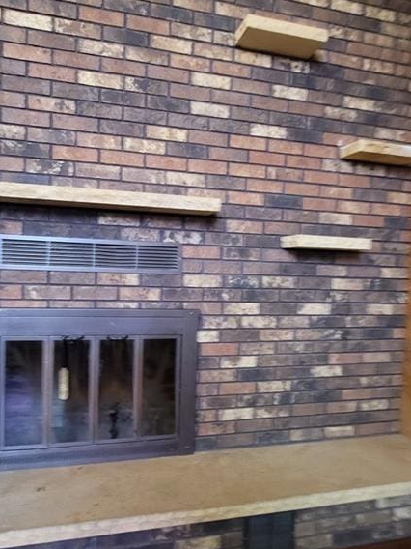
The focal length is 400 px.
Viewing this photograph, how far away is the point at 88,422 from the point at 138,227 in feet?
2.51

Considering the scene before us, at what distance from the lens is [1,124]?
1.35 metres

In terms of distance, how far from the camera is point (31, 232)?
1398 mm

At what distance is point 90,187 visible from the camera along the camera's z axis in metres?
1.45

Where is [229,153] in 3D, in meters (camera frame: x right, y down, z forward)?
(0.09, -0.49, 1.63)

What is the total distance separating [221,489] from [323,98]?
5.27 ft

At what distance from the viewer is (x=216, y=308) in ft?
5.35

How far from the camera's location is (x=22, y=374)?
140cm

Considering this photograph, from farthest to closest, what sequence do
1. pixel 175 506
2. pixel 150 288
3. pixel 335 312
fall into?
1. pixel 335 312
2. pixel 150 288
3. pixel 175 506

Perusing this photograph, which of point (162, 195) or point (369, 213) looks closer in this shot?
point (162, 195)

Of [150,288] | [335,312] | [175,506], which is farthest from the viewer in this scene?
[335,312]

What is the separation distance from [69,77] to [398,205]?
4.97 ft

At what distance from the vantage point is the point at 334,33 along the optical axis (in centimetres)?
175

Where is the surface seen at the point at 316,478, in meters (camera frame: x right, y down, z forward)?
(0.41, 0.76, 1.49)

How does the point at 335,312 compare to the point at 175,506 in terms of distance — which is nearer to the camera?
the point at 175,506

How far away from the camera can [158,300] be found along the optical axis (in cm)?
156

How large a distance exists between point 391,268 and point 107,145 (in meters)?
1.38

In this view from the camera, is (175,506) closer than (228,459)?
Yes

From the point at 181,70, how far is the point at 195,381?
1.22 meters

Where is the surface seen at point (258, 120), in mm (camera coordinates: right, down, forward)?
(212, -631, 1661)

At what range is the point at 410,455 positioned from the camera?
175cm

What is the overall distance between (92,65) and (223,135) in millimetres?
556

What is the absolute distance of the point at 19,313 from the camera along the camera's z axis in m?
1.37
